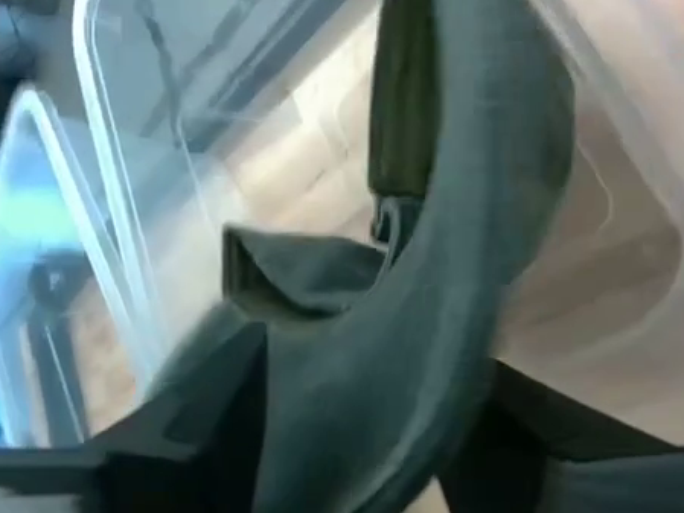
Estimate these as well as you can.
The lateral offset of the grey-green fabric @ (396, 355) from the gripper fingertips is 0.6 centimeters to the right.
